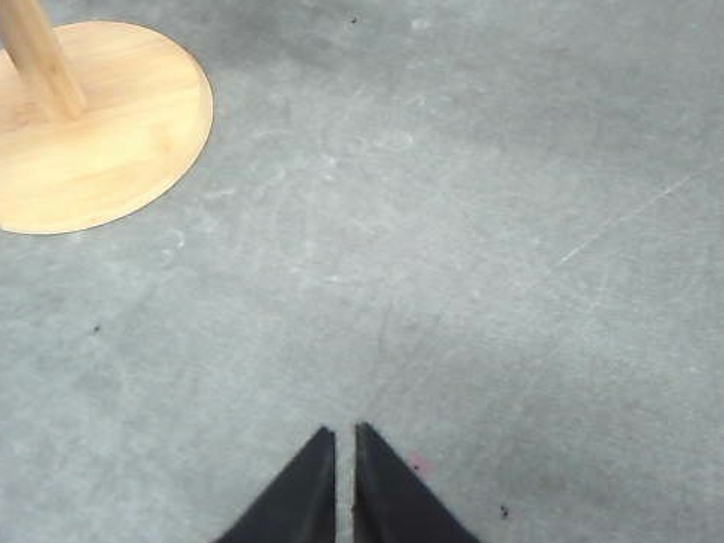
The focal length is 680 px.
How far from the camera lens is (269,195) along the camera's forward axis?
0.352 meters

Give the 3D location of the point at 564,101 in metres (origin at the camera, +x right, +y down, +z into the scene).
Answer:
(0.111, -0.093, 0.380)

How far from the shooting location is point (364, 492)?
10.0cm

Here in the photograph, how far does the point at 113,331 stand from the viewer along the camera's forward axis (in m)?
0.312

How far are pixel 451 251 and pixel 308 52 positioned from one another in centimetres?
16.3

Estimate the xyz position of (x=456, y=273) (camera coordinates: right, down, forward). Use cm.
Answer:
(4.4, 0.1, 32.3)

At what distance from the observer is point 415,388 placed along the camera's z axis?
29.2 centimetres

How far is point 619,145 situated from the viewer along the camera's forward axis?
0.361 m

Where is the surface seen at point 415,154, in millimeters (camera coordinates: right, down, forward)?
(28, -62, 363)

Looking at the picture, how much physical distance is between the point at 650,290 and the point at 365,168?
0.151 metres

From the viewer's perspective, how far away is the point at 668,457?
274 millimetres

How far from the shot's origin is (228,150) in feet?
1.214

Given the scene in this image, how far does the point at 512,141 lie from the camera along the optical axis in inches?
14.41

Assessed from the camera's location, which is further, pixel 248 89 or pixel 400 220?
pixel 248 89

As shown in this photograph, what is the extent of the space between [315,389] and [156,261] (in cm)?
10.6

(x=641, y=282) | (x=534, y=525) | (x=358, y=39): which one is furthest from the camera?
(x=358, y=39)

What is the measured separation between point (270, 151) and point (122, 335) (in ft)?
0.413

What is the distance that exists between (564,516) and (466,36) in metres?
0.277

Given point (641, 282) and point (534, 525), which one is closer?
point (534, 525)

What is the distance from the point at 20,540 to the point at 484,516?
0.182 metres

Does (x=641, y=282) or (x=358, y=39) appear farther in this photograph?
(x=358, y=39)

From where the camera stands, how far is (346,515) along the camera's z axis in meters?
0.265

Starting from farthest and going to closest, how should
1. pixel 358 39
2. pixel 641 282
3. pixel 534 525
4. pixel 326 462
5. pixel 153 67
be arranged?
pixel 358 39 > pixel 153 67 > pixel 641 282 > pixel 534 525 > pixel 326 462
